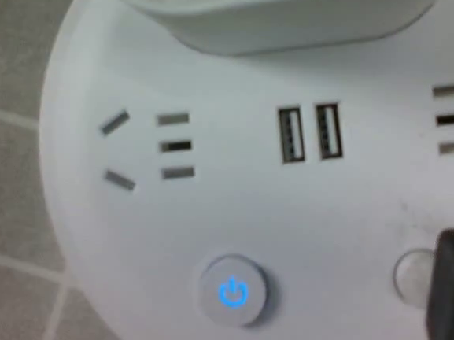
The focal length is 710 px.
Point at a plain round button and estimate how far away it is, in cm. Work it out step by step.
Position in the image: (230, 289)
Edge pixels: (233, 256), (233, 326)
Size in pixels = 326 - 256 = 70 px
Physical size ≈ 1.6 cm
Distance = focal length * physical size / size in pixels = 710 * 1.6 / 70 = 16.2 cm
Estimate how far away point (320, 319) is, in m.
0.16
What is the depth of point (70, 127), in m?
0.17
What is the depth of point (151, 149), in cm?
16.6
